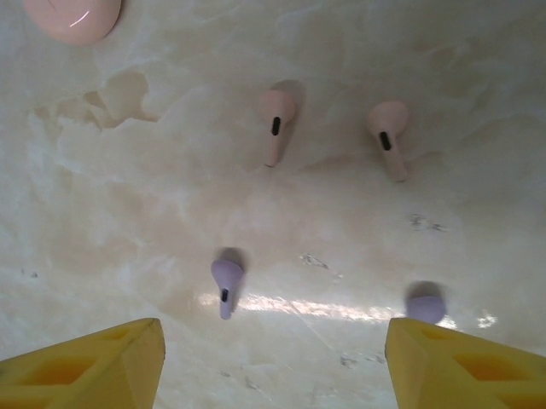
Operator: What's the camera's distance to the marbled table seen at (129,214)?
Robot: Approximately 18.4cm.
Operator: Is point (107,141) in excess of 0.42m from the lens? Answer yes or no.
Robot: No.
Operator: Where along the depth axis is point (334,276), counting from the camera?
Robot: Approximately 15.9cm.
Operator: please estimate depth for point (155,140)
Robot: Approximately 17.2cm.
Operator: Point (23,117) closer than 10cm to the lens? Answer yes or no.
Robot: No.
